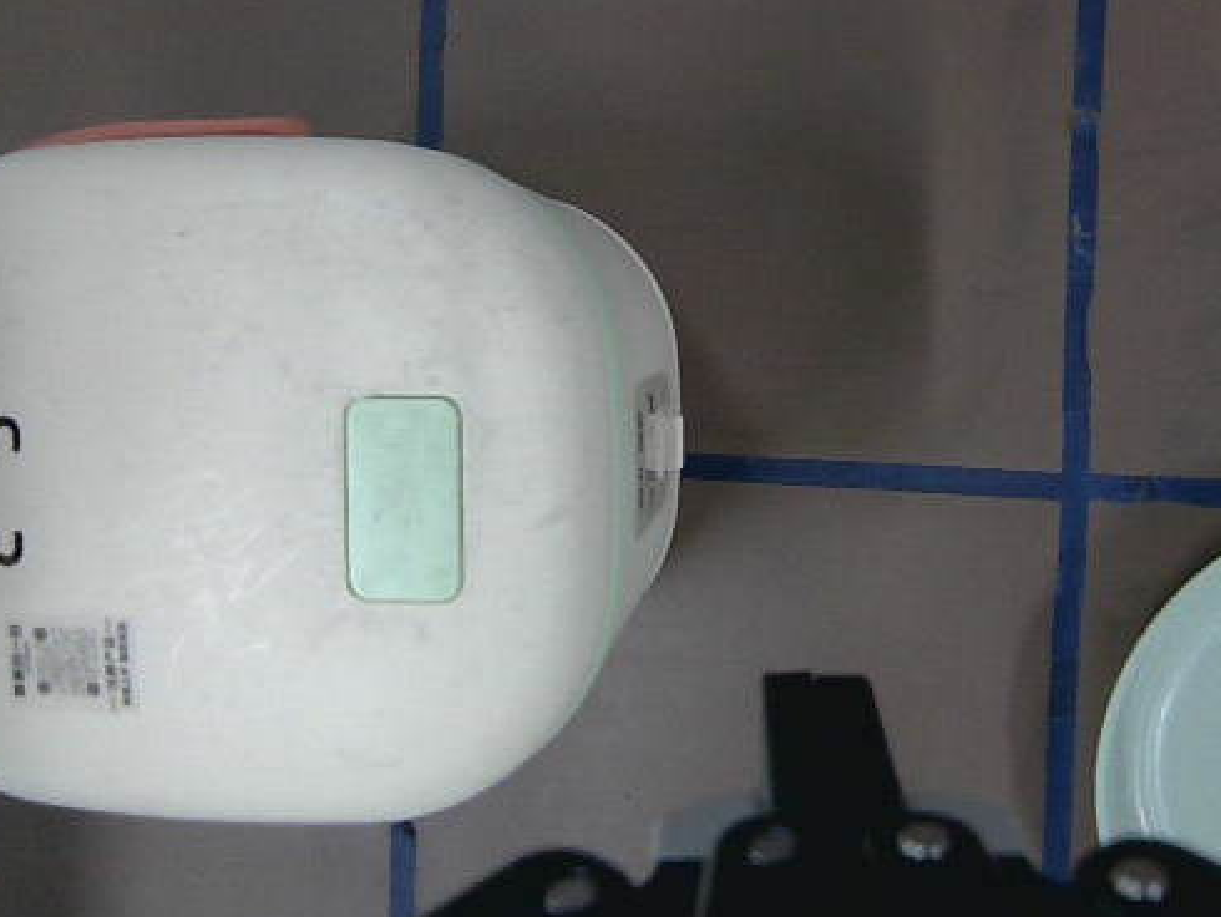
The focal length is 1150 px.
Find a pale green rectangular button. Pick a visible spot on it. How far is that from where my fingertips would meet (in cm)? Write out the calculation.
Where the fingertips would meet: pixel (815, 754), depth: about 16.0 cm
Pale green rectangular button: pixel (404, 439), depth: about 25.1 cm
Forward = object depth - fingertip depth = 25.1 - 16.0 = 9.1 cm
Right of the fingertips: about -8.3 cm
Down from the fingertips: about -3.4 cm
Straight-line distance = sqrt(forward^2 + right^2 + down^2) = sqrt(9.1^2 + (-8.3)^2 + (-3.4)^2) = 12.8 cm
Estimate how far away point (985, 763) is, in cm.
42.5
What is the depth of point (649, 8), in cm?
43.2
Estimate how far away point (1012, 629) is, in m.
0.423
